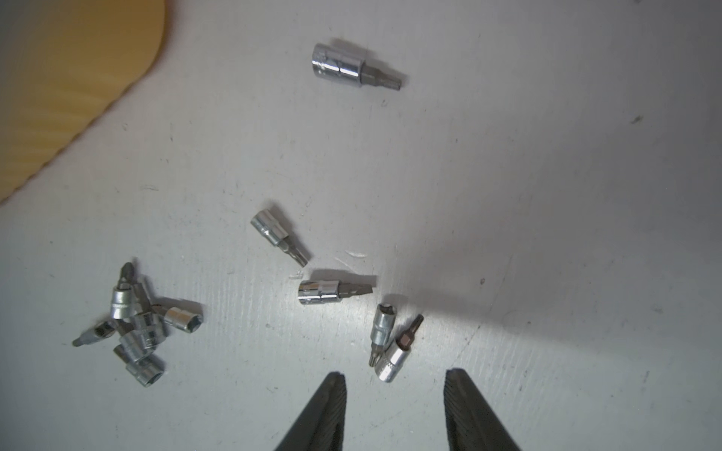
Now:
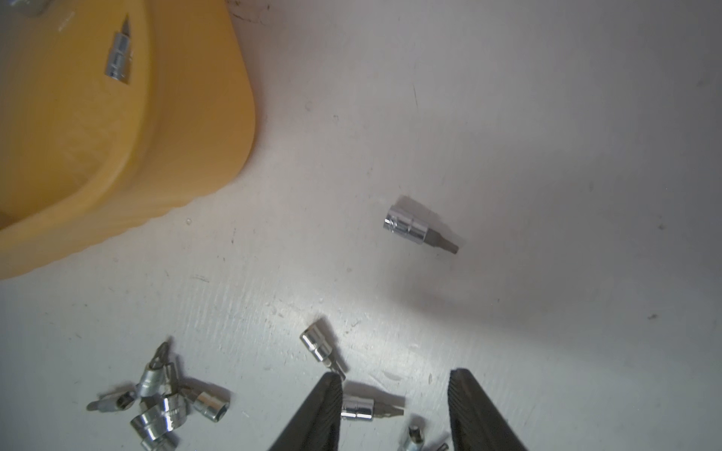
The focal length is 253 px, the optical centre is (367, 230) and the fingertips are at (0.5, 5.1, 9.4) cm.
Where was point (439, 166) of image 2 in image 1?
out of view
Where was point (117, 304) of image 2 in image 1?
[78, 234]
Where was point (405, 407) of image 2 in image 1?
[374, 285]
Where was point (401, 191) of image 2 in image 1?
[332, 33]
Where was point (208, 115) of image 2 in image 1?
out of view
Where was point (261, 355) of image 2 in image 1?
[224, 259]
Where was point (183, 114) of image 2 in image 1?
out of view
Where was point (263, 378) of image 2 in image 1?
[229, 284]
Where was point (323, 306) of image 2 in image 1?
[273, 190]
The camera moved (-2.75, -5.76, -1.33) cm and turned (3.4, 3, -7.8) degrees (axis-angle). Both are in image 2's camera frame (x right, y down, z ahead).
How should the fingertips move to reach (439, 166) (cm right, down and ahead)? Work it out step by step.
Match in image 1: out of view, so can't triangulate
Estimated depth ~ 12.6 cm
Right of the camera ~ 3.5 cm
Down from the camera ~ -3.0 cm
From the fingertips = (right, down, depth) - fingertips = (3.5, -3.0, 12.6) - (0.5, 5.1, 9.4) = (3.0, -8.1, 3.2) cm
Between the fingers? no
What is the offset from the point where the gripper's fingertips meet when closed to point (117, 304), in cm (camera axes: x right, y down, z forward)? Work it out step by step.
Match in image 1: (78, 234)
Lens distortion: small
With the camera's turn undone = (78, 234) rotated by (-3.4, -3, 7.8) degrees = (47, 207)
Parallax in y = 207 - 304 = -97 px
Pixels from centre = 207 - 230 = -23 px
Depth = (focal length * move down - pixels from centre * move ahead) / parallax = (253 * (-5.76) - (-23) * (-1.33)) / (-97) = (-1457.28 - 30.59) / (-97) = -1487.87 / (-97) = 15.3 cm
Right of the camera ~ -15.2 cm
Down from the camera ~ 4.2 cm
From the fingertips = (right, down, depth) - fingertips = (-15.2, 4.2, 15.3) - (0.5, 5.1, 9.4) = (-15.7, -0.9, 5.9) cm
Between the fingers? no
